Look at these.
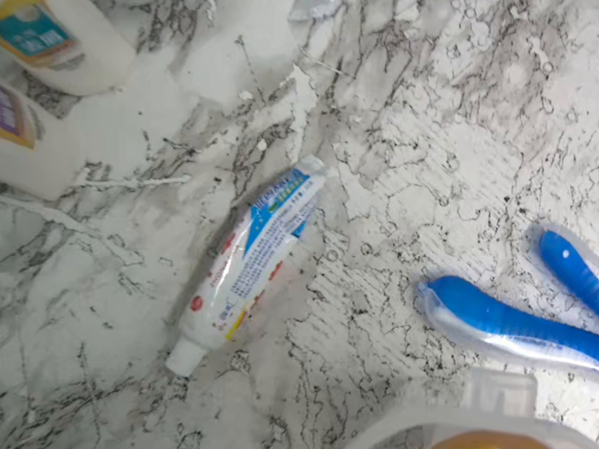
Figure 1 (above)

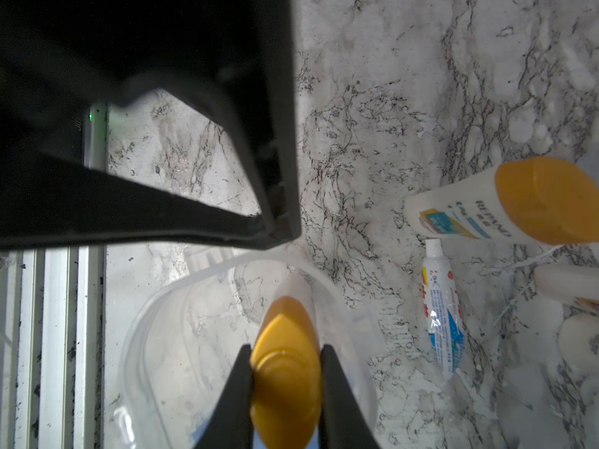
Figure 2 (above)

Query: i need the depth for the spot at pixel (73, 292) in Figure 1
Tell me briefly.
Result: 25.2 cm.
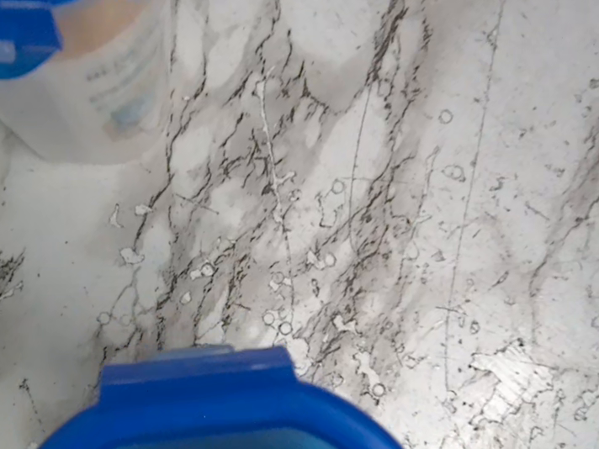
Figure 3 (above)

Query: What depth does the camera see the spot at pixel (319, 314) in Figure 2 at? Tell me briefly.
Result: Looks like 22.2 cm.
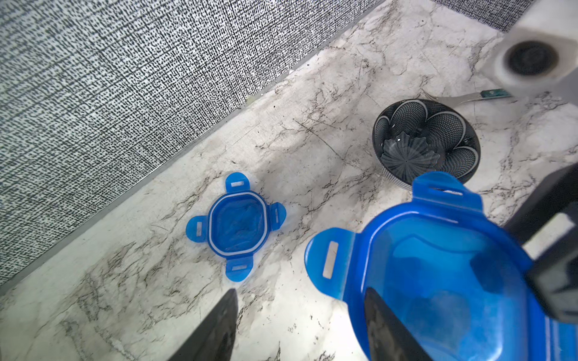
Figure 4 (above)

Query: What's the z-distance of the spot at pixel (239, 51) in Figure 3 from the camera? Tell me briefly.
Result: 24.3 cm or so.
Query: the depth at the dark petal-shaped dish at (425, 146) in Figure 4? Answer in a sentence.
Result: I'd say 25.6 cm.
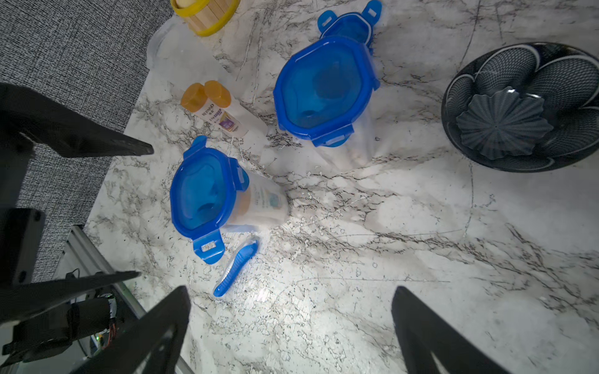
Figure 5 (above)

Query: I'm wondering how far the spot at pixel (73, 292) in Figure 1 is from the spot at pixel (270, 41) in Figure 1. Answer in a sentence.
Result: It's about 13.1 cm.
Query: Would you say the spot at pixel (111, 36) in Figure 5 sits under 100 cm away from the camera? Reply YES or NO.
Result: YES
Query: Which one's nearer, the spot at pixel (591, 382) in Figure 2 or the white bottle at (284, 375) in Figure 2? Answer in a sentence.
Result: That would be the white bottle at (284, 375) in Figure 2.
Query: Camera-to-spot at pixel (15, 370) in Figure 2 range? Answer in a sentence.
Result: The camera is 21.0 cm from the spot at pixel (15, 370) in Figure 2.
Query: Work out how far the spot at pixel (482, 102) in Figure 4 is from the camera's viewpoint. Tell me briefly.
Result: Looks like 30.0 cm.
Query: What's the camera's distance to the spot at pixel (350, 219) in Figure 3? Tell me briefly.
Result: Depth: 24.6 cm.
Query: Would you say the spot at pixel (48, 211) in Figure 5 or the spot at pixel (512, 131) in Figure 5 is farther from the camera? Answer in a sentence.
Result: The spot at pixel (48, 211) in Figure 5 is the more distant one.
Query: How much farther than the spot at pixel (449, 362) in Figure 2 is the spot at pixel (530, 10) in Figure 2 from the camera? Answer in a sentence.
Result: I'd say 3.5 cm.
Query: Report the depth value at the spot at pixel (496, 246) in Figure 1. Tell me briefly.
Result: Looks like 22.5 cm.
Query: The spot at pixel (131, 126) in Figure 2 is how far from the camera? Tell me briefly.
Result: Somewhere near 22.3 cm.
